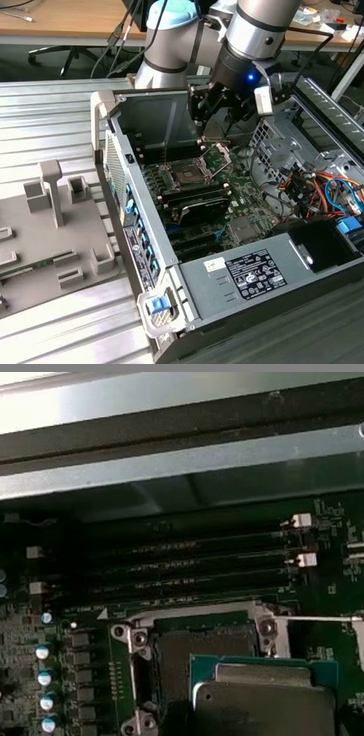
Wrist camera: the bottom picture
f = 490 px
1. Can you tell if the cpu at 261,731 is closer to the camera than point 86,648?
yes
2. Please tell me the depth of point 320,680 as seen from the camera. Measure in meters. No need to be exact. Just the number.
0.15
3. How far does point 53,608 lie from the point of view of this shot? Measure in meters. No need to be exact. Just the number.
0.28
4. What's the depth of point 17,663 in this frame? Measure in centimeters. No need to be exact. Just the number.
28
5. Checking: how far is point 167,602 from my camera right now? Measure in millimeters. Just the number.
274
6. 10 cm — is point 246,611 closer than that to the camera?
no
